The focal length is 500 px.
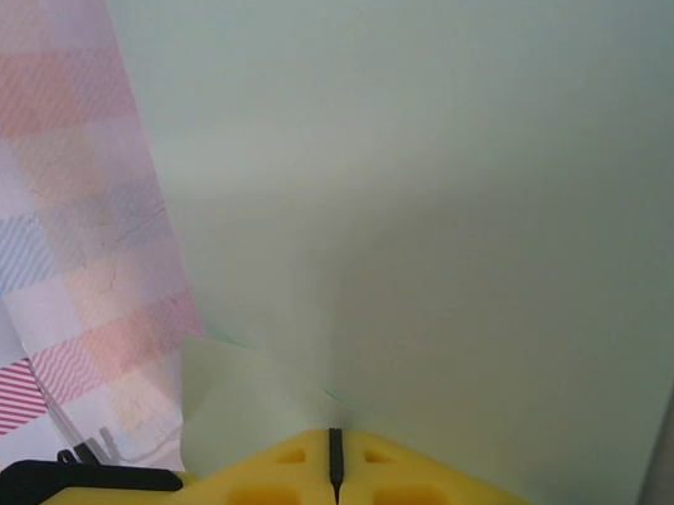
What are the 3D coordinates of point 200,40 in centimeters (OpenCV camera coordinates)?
(-2.2, -3.4, 8.0)

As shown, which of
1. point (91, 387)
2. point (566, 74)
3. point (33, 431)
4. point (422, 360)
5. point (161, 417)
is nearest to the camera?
point (566, 74)

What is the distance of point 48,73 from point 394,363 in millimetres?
137

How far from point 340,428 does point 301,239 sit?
3.8cm

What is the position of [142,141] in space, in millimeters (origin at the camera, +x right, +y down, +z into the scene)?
(-44, -25, 113)

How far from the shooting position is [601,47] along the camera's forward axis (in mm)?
40

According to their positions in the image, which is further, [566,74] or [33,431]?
[33,431]

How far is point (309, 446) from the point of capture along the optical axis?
0.081 metres

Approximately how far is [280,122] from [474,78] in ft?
0.106

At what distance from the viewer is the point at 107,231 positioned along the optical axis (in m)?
0.157

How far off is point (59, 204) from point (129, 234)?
6.8cm

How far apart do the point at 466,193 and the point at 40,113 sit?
0.165 meters

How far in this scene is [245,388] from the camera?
4.37 inches

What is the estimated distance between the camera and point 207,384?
0.119 meters

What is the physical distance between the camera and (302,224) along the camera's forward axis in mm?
78

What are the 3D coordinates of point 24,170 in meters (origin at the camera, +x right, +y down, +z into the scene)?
(-0.138, -0.036, 0.216)

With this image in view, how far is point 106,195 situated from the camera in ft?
0.478

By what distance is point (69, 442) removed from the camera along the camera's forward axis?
606mm

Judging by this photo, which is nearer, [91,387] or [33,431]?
[91,387]

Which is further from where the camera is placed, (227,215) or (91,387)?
(91,387)

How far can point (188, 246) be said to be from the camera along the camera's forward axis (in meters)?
0.111

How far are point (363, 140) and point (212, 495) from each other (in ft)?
0.168

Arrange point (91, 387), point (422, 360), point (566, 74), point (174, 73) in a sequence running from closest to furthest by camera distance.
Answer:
1. point (566, 74)
2. point (422, 360)
3. point (174, 73)
4. point (91, 387)
